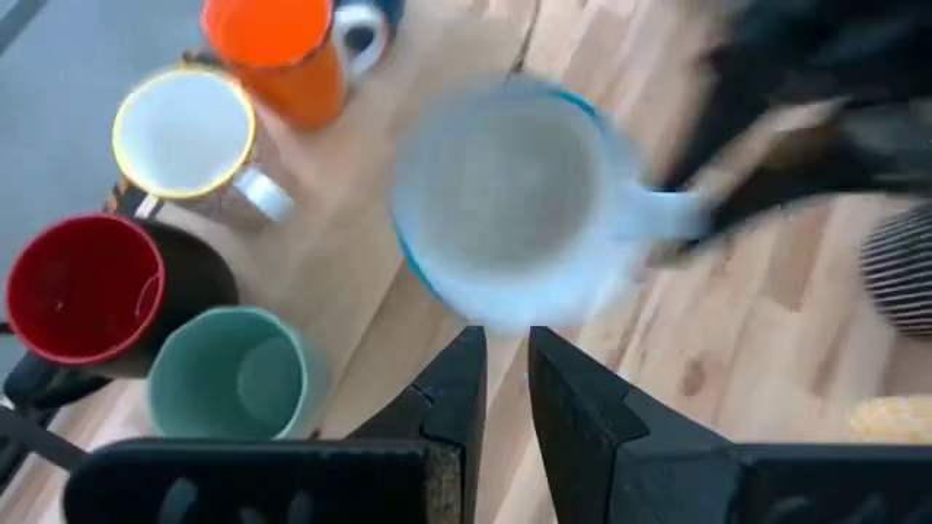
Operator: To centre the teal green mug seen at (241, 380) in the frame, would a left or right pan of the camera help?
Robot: Left.
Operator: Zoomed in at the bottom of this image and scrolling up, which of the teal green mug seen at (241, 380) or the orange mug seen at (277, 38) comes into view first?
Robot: The teal green mug.
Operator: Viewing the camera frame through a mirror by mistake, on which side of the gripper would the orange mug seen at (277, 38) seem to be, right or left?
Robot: Right.
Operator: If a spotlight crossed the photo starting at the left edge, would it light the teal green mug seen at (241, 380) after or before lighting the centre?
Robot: Before.
